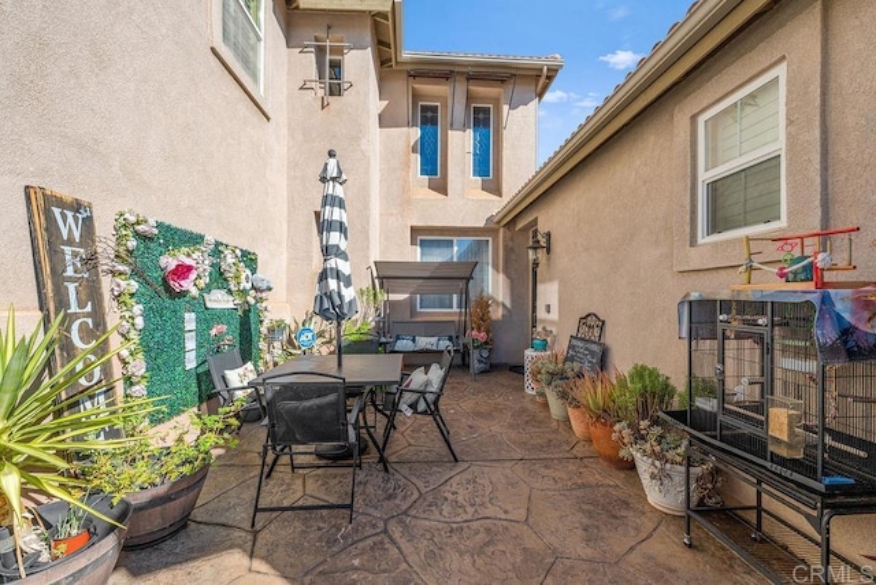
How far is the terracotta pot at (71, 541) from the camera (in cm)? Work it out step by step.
Edges: (52, 553), (90, 530)
Real span ≈ 25.0 cm
Span in the image = √((90 - 52)² + (553 - 530)²) = 44 px
Focal length ≈ 360 px
Depth = focal length × real span / span in the image = 360 × 25.0 / 44 = 204.5 cm
